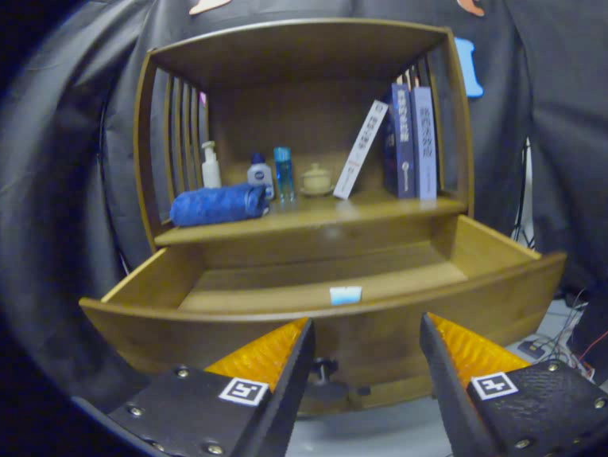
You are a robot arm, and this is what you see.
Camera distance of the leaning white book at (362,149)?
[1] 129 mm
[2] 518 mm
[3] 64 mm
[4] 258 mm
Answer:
[2]
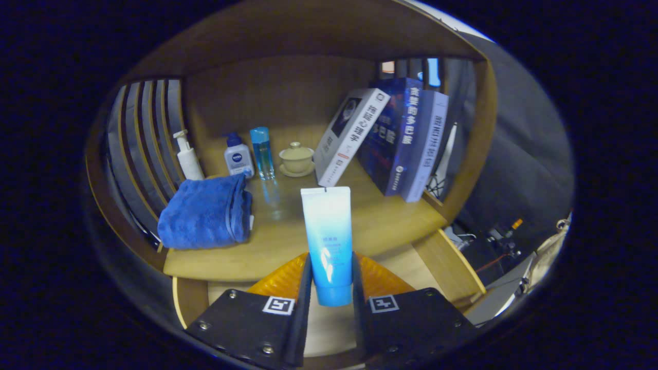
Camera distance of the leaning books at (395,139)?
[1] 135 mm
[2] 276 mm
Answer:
[2]
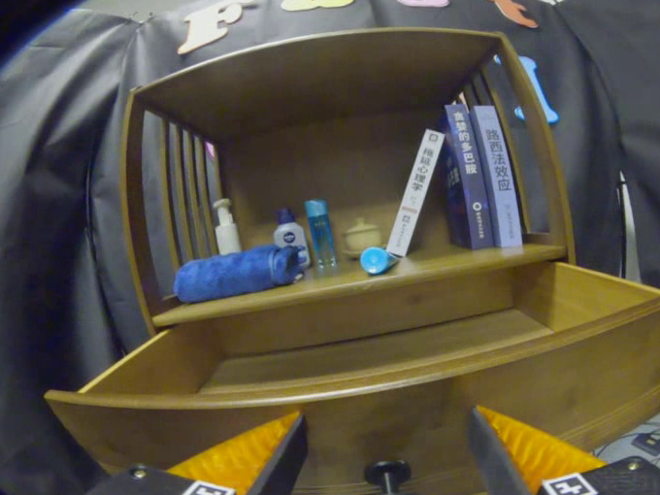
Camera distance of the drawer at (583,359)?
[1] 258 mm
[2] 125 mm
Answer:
[2]
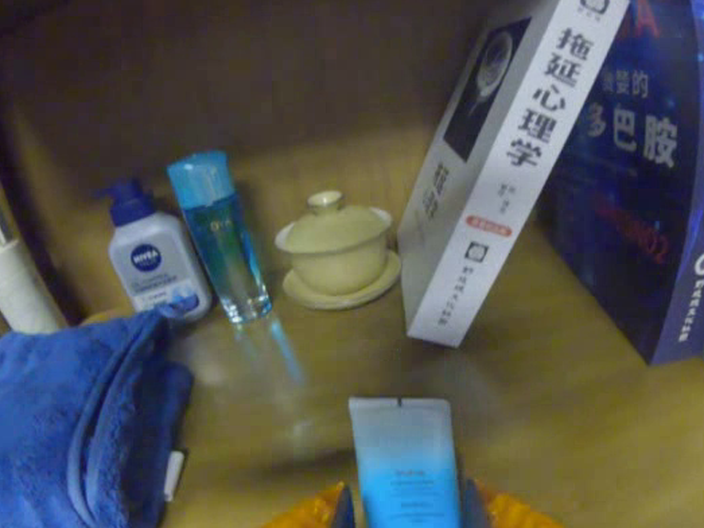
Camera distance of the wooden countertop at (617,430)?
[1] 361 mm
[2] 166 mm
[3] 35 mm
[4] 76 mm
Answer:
[2]
